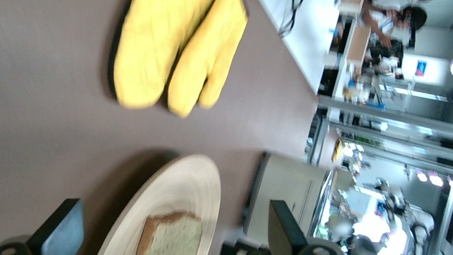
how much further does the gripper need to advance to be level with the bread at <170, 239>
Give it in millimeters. 294mm
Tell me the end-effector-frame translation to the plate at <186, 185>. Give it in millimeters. 4mm left; 98mm down; 312mm forward
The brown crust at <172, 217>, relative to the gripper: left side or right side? left
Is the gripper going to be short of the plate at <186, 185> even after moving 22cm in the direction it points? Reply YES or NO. YES
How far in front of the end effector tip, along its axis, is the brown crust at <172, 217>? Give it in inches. 11.4in
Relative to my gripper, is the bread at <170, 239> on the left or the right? left
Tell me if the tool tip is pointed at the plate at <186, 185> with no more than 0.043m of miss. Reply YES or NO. NO
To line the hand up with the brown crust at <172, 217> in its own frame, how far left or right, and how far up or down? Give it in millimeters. 25mm left; 140mm down
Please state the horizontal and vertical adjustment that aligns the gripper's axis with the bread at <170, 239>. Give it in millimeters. 28mm left; 176mm down
